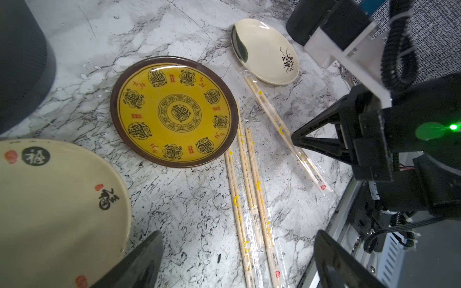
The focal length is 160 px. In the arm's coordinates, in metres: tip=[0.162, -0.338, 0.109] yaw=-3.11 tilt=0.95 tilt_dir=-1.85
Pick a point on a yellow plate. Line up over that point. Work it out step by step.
Yellow plate: pixel (173, 105)
Where the gripper would land: (201, 230)
Error right in the image: about -0.050 m
Error up in the image: about 0.138 m
Image right, in the arm's axes = (cos(yaw), sin(yaw)) = (cos(-3.11), sin(-3.11)) = (-1.000, -0.032)
Image up, in the arm's axes = (-sin(yaw), cos(yaw)) = (0.032, -1.000)
Move = error right * image right + error up * image up = -0.050 * (-1.000, -0.032) + 0.138 * (0.032, -1.000) = (0.054, -0.136) m
Goal = tip + move = (0.162, -0.338) + (0.054, -0.136) = (0.216, -0.474) m
Distance to move = sqrt(0.054^2 + (-0.136)^2) = 0.146 m
Lined up already (within 0.02 m)? 0.146 >= 0.02, so no
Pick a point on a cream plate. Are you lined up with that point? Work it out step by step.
Cream plate: pixel (266, 54)
Where the gripper would land: (201, 230)
Error right in the image: about 0.101 m
Error up in the image: about 0.292 m
Image right, in the arm's axes = (cos(yaw), sin(yaw)) = (cos(-3.11), sin(-3.11)) = (-1.000, -0.032)
Image up, in the arm's axes = (-sin(yaw), cos(yaw)) = (0.032, -1.000)
Move = error right * image right + error up * image up = 0.101 * (-1.000, -0.032) + 0.292 * (0.032, -1.000) = (-0.092, -0.295) m
Goal = tip + move = (0.162, -0.338) + (-0.092, -0.295) = (0.070, -0.633) m
Distance to move = sqrt((-0.092)^2 + (-0.295)^2) = 0.309 m
Lined up (within 0.02 m)? 0.309 >= 0.02, so no
